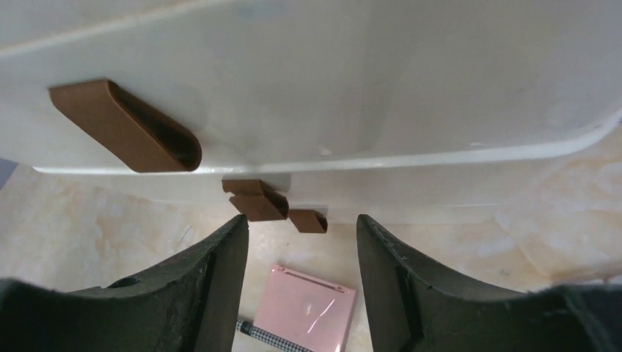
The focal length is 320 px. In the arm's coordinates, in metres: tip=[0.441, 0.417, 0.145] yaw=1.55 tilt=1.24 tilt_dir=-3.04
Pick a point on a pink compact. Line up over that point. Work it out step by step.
Pink compact: pixel (307, 304)
Spot straight below the gripper: (352, 252)
Error right in the image ≈ -0.038 m
Error up in the image ≈ -0.040 m
Image right, in the arm's axes = (cos(yaw), sin(yaw)) = (cos(1.55), sin(1.55)) = (0.021, 1.000)
Image up, in the arm's axes = (-sin(yaw), cos(yaw)) = (-1.000, 0.021)
Move = error right × image right + error up × image up = -0.038 × (0.021, 1.000) + (-0.040) × (-1.000, 0.021) = (0.039, -0.039) m
Target = tip + move = (0.441, 0.417) + (0.039, -0.039) = (0.480, 0.378) m
Distance to move = √(0.039² + (-0.039)²) = 0.055 m
Already lined up (within 0.02 m)? 0.055 ≥ 0.02, so no
